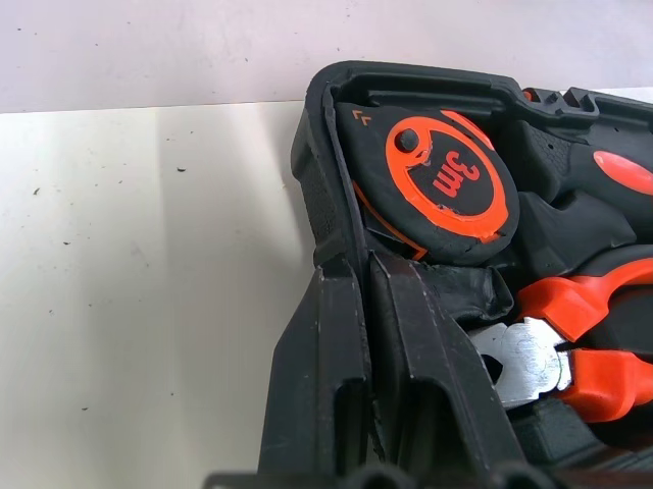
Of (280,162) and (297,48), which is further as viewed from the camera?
(297,48)

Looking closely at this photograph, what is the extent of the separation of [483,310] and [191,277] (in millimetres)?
80

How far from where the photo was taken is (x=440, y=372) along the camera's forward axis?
0.200ft

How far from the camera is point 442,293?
107mm

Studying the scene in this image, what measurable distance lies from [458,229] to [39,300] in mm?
107

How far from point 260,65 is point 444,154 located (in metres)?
0.080

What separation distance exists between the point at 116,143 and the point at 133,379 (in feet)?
0.228

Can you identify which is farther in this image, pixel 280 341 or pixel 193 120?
pixel 193 120

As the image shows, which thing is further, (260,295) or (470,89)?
(470,89)

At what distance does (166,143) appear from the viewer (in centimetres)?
12.4

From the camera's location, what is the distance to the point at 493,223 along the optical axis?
11.6 centimetres

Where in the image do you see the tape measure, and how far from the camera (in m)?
(449, 178), 0.116 m

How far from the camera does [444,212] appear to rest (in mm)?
110

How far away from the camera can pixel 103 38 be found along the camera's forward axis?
0.444 feet

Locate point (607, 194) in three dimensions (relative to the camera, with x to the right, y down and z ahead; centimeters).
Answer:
(10.1, -1.9, 14.2)

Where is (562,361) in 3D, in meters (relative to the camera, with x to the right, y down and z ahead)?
(0.062, 0.030, 0.105)

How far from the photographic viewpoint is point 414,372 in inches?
2.38

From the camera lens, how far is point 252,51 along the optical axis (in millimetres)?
155
